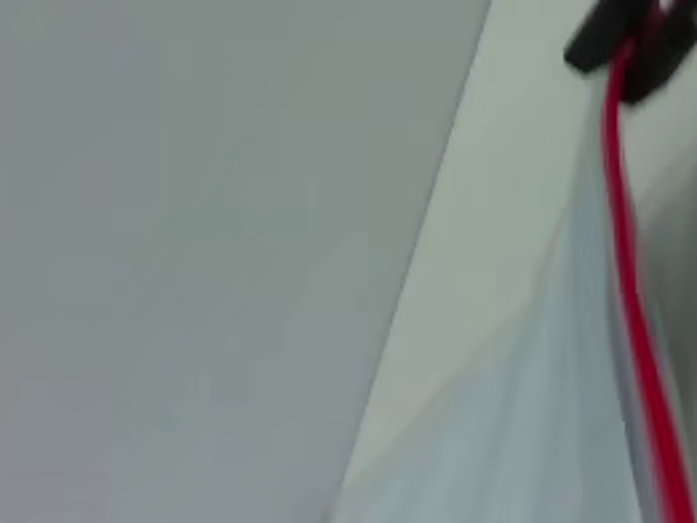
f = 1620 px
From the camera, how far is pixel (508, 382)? 520 millimetres
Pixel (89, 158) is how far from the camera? 582 millimetres
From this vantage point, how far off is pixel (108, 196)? 581 millimetres
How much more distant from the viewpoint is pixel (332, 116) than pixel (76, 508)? 134 millimetres
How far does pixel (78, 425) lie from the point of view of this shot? 540 millimetres
